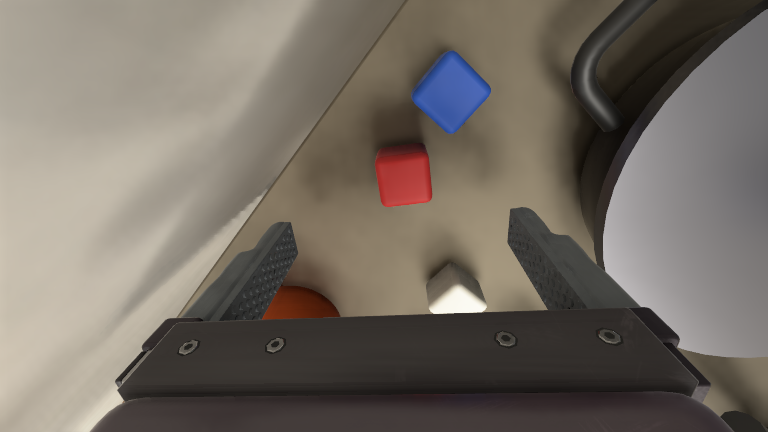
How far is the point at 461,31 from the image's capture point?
168mm

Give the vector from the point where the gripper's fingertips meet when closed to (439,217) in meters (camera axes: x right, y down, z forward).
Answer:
(0.030, -0.007, 0.050)

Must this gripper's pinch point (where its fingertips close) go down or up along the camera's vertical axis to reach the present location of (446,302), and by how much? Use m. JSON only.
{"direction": "down", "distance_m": 0.049}

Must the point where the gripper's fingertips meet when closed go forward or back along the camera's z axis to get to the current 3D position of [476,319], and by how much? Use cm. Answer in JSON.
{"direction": "back", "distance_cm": 9.1}

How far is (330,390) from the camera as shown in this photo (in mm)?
60

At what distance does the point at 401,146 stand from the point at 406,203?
35 mm

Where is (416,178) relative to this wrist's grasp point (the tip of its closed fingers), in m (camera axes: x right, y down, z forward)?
(0.010, -0.029, 0.008)

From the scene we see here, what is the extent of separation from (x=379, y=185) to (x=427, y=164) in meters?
0.03

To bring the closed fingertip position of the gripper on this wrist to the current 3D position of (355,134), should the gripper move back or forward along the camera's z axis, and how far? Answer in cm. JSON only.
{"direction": "forward", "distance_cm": 3.0}

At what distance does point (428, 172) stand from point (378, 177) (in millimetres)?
28

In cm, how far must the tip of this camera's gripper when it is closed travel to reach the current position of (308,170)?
8.0

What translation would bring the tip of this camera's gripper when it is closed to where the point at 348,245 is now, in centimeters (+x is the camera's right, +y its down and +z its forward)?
(-3.3, 1.3, 6.3)

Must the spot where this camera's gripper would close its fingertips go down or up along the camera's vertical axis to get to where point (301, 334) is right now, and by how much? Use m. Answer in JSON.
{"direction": "down", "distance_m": 0.019}

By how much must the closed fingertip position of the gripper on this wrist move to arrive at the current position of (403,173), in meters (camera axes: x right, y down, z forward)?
(0.003, -0.031, 0.008)

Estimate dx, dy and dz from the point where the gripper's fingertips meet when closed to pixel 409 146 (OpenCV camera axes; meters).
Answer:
(0.007, -0.049, 0.020)

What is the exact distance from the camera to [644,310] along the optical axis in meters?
0.09

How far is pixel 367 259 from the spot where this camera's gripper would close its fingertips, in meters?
0.07

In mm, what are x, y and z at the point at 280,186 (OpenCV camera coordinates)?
(-69, -20, 210)

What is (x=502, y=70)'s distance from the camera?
174mm

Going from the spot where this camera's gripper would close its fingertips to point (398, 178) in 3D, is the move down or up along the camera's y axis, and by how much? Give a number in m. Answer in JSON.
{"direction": "up", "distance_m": 0.029}
